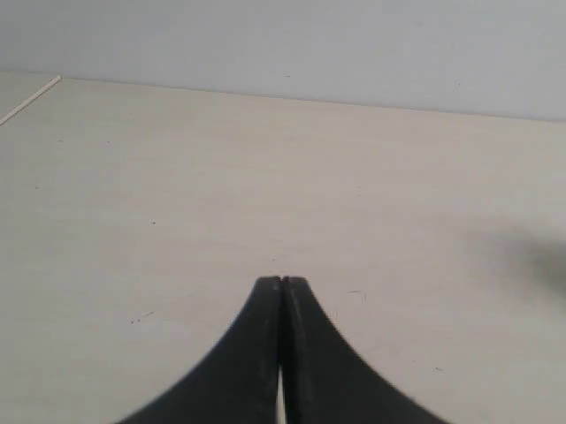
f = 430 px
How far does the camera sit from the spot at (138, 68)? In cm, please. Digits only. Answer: 70.2
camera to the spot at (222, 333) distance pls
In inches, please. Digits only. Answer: 12.8
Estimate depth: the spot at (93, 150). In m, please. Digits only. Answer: 0.536
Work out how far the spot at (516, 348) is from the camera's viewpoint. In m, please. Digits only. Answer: 0.327
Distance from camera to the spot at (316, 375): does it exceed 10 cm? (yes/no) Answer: no
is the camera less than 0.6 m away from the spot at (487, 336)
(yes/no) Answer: yes
